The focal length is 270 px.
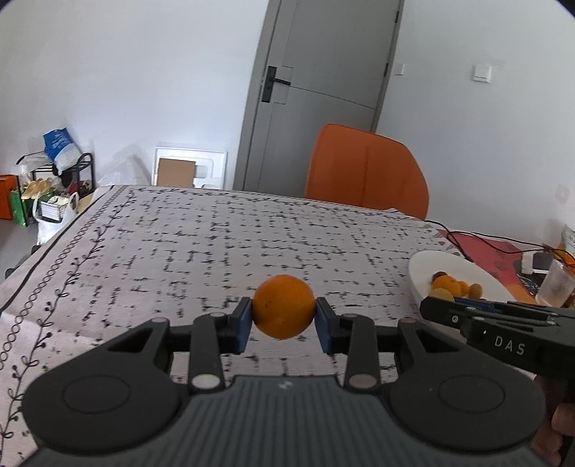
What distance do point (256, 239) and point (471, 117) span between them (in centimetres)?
114.0

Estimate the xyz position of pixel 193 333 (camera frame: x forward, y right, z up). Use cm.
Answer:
(8.3, -3.1, -3.2)

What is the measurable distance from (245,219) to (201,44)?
1.448 metres

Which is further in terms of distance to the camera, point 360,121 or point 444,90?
point 360,121

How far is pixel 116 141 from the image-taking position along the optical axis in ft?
4.558

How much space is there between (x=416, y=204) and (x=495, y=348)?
2.673ft

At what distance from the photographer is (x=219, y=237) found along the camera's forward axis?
34.7 centimetres

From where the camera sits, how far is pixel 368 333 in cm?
8.7

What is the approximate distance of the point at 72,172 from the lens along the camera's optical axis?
4.174ft

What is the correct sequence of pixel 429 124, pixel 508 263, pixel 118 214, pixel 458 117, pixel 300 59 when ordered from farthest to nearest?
pixel 300 59 → pixel 429 124 → pixel 458 117 → pixel 508 263 → pixel 118 214

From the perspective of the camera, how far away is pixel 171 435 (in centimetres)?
3.9

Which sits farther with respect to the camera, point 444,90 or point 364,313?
point 444,90

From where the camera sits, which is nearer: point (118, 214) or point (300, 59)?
point (118, 214)

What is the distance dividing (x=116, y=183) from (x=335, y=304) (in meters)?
1.498

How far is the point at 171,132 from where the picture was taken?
145.2 cm

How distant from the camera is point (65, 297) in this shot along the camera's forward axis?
189 mm

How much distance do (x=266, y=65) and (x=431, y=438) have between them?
1702mm

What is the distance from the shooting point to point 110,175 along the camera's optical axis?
4.168 feet

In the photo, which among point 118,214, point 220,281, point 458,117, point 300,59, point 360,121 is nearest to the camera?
point 220,281

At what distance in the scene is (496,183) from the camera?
30.96 inches

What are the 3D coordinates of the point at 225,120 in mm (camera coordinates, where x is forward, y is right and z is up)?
(1486, -369, 733)

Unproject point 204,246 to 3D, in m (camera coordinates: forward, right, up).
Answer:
(0.320, -0.100, -0.008)

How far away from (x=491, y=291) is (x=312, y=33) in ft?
5.452
